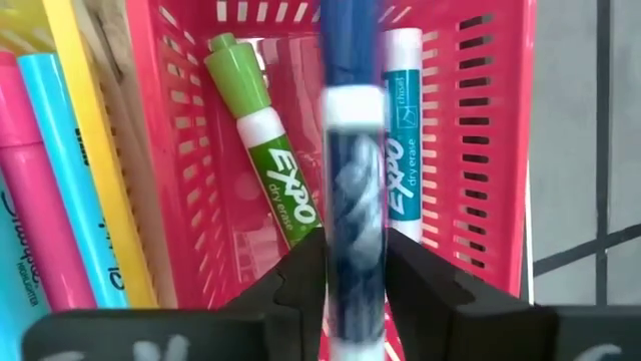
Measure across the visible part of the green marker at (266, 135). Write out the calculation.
Real span ≈ 1.6 cm
Edge pixels: (245, 146), (283, 128)
Span in the image = √((283 − 245)² + (146 − 128)²) = 42 px
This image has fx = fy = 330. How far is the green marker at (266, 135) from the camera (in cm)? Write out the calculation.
Distance from the camera = focal length × real span ÷ span in the image = 330 × 1.6 ÷ 42 = 12.6 cm
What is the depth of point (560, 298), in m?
1.449
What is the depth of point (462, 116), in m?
0.127
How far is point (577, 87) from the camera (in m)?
1.275
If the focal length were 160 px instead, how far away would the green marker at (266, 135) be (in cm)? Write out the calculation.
Distance from the camera = focal length × real span ÷ span in the image = 160 × 1.6 ÷ 42 = 6.1 cm
